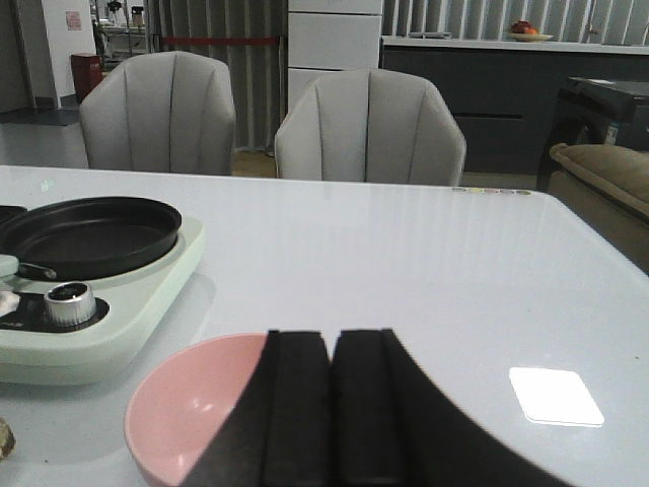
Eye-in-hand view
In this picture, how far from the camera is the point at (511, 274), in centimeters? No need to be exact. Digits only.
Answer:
60
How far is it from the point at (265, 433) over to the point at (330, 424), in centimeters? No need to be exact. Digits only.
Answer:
1
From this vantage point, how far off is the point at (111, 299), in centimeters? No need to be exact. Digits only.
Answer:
40
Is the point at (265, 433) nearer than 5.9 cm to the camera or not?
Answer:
No
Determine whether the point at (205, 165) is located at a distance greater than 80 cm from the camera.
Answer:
Yes
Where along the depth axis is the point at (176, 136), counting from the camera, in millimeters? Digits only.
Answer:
1644
